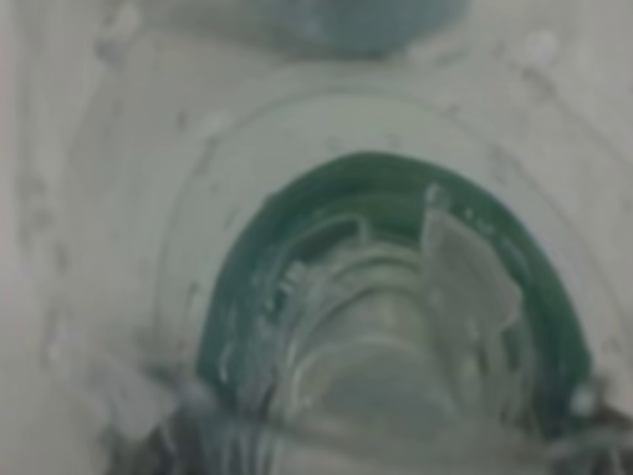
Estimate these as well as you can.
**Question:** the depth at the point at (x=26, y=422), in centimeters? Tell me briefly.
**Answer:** The range from the camera to the point at (x=26, y=422) is 13.5 centimeters.

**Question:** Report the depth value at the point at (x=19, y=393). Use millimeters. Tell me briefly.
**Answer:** The camera is separated from the point at (x=19, y=393) by 138 millimeters.

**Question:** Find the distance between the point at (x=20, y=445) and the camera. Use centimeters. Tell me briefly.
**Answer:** In camera coordinates, the point at (x=20, y=445) has a depth of 13.2 centimeters.

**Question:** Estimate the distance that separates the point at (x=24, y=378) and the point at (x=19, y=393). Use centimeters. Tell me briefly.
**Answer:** The point at (x=24, y=378) and the point at (x=19, y=393) sit about 0.3 centimeters from each other.

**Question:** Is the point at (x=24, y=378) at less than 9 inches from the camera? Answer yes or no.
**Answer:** yes

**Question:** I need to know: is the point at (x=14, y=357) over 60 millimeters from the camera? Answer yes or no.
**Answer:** yes

